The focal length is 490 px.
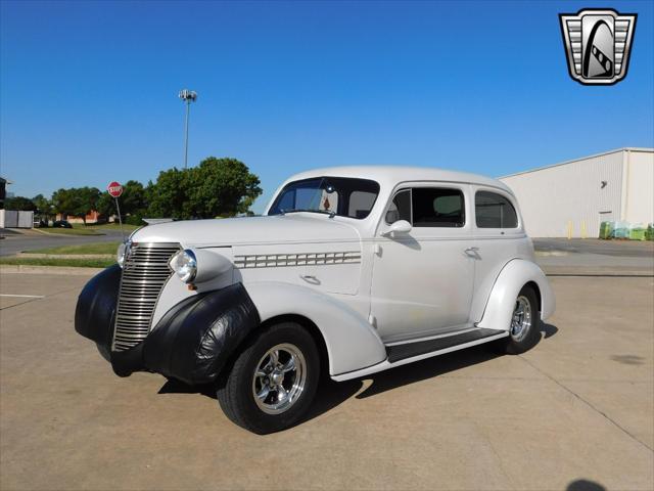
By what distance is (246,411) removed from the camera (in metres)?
3.06

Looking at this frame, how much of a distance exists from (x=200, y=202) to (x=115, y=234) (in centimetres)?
856

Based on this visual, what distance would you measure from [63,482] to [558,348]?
489 cm

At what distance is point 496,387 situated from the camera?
4.14 m

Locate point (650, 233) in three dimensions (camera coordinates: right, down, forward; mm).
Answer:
(22918, -833, 34531)

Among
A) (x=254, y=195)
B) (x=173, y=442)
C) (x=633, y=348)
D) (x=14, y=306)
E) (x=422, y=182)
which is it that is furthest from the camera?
(x=254, y=195)

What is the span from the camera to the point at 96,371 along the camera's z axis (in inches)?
175

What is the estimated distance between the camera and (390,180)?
13.7ft

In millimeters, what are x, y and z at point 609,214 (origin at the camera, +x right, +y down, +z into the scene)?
(22142, -2442, 38188)

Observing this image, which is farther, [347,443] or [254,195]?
[254,195]

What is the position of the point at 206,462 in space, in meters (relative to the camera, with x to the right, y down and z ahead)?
(-0.69, 1.25, 2.80)

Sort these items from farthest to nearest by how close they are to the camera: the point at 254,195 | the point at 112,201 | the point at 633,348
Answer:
the point at 112,201
the point at 254,195
the point at 633,348

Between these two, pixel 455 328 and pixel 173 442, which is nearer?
pixel 173 442

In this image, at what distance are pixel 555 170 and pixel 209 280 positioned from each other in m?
48.8

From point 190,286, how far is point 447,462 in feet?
6.24

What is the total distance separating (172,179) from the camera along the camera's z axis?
133 feet

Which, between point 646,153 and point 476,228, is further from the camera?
point 646,153

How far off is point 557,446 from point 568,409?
0.70 metres

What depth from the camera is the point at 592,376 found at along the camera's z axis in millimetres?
4445

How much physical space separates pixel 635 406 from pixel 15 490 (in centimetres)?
416

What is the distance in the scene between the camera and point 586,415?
3.55 metres

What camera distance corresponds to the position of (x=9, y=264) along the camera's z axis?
12023mm

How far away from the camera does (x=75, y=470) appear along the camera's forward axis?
8.91 ft
